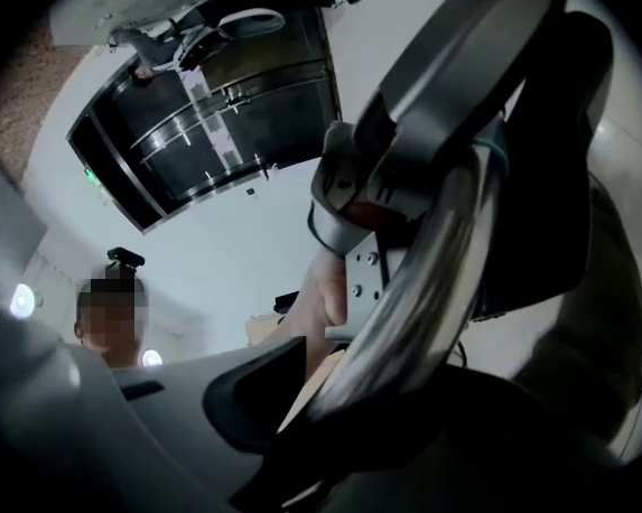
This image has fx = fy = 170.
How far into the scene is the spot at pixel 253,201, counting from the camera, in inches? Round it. 80
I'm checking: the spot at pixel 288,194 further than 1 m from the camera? yep
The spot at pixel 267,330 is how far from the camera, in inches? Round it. 68
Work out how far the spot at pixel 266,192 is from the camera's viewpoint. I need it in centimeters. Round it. 201
